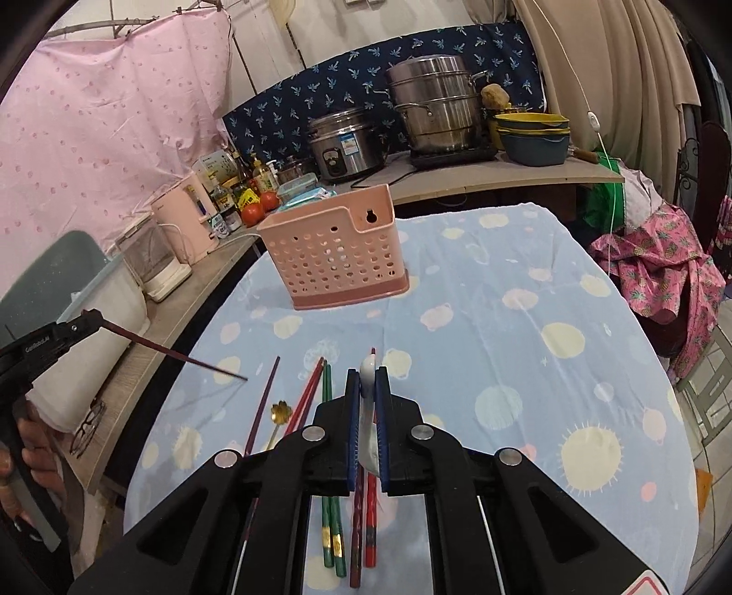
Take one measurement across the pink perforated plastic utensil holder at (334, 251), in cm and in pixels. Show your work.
True span ≈ 15.6 cm
Edge pixels: (321, 200), (344, 304)
Span in the image = √((344 − 321)² + (304 − 200)²) = 107 px
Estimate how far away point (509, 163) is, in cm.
68.9
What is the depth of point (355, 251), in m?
0.366
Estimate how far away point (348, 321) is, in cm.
37.8
